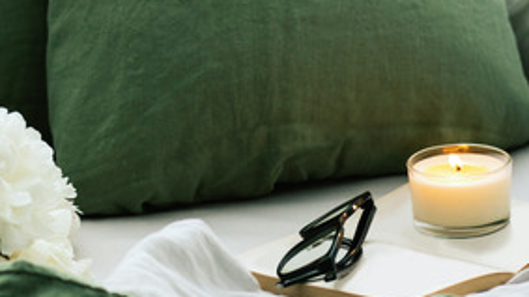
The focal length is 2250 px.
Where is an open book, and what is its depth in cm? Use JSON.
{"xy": [436, 256], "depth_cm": 169.8}
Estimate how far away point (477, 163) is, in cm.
176.6
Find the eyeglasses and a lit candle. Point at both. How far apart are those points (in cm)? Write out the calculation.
Eyeglasses: at (328, 243), depth ≈ 171.7 cm
Lit candle: at (460, 189), depth ≈ 172.6 cm
Gap across the image ≈ 11.0 cm
Depth gap = 172.6 − 171.7 = 0.9 cm
Straight-line distance = √(gap across the image² + depth gap²) = √(11.0² + 0.9²) = 11.0 cm
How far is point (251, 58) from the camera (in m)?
1.857
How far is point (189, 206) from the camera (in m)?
1.917
